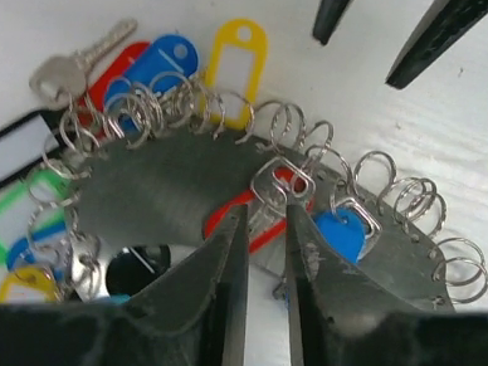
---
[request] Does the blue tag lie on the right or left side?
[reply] right
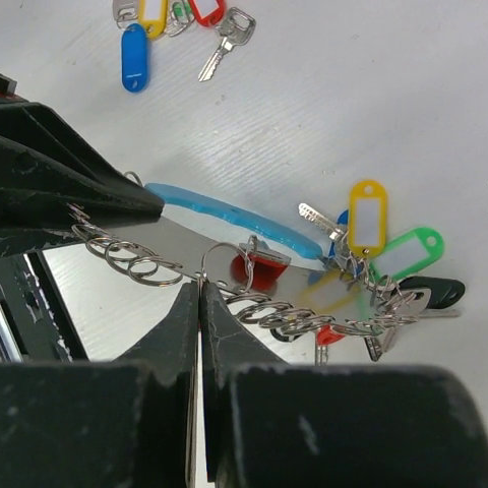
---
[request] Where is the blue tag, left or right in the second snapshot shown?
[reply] left
